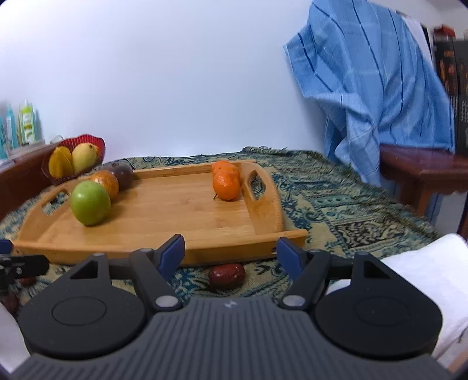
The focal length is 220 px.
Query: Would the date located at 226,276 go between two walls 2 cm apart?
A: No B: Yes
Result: A
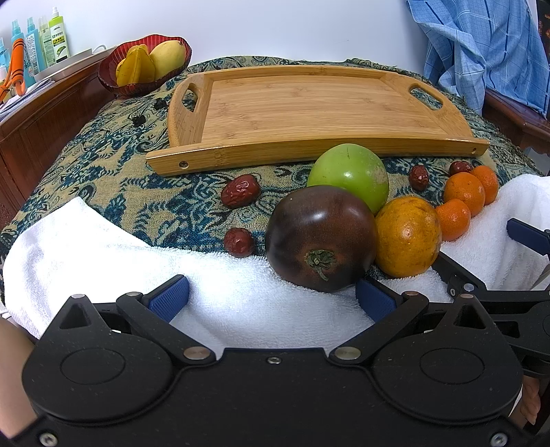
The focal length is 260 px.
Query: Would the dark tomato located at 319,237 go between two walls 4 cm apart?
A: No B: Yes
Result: A
